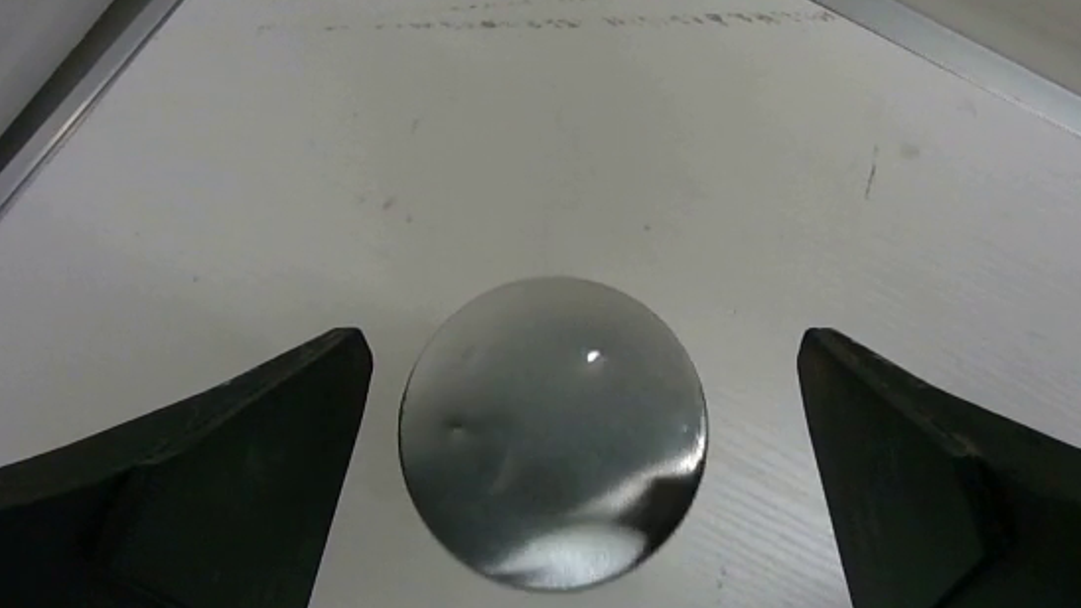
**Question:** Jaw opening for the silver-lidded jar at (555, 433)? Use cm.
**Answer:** 5.6

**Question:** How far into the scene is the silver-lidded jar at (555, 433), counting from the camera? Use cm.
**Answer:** 13.9

